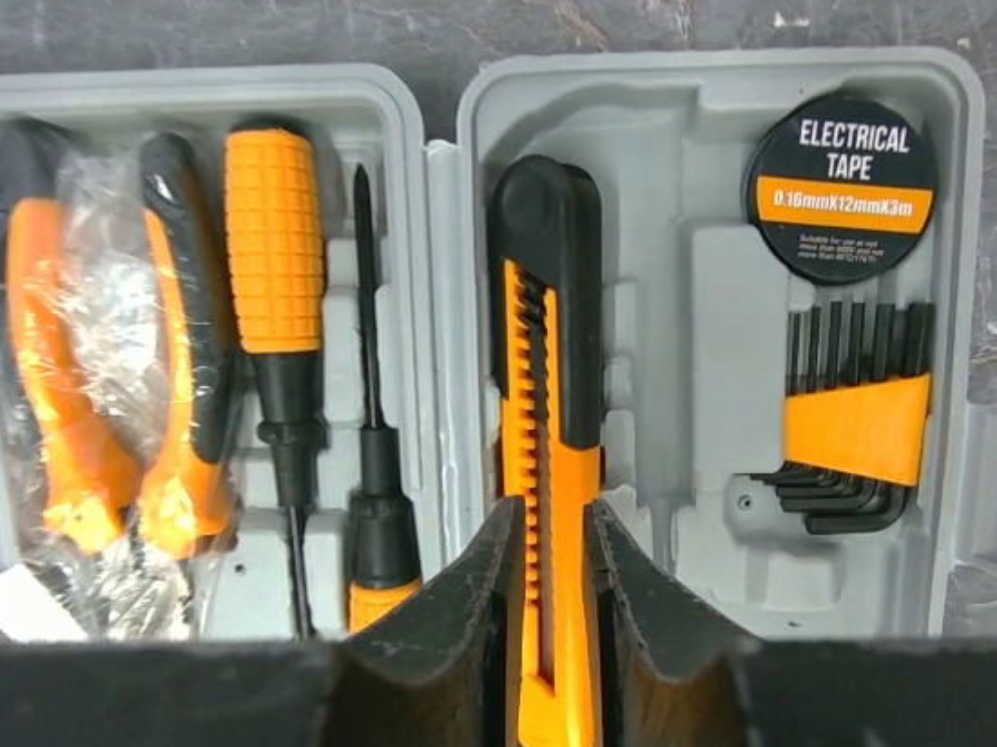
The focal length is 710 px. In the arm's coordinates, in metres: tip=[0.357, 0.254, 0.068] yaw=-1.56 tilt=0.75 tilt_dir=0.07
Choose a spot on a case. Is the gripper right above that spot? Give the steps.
Case: pixel (664, 129)
Spot straight below the gripper: (558, 489)
Gap right in the image: about 0.027 m
Gap up in the image: about 0.090 m
Image right, in the arm's axes = (cos(yaw), sin(yaw)) = (cos(-1.56), sin(-1.56)) = (0.011, -1.000)
Image up, in the arm's axes = (-sin(yaw), cos(yaw)) = (1.000, 0.011)
Move = gap right * image right + gap up * image up = 0.027 * (0.011, -1.000) + 0.090 * (1.000, 0.011) = (0.090, -0.026) m
New position = tip + move = (0.357, 0.254) + (0.090, -0.026) = (0.447, 0.228) m
Length of the move = sqrt(0.090^2 + (-0.026)^2) = 0.094 m
Lined up (within 0.02 m)? 0.094 >= 0.02, so no
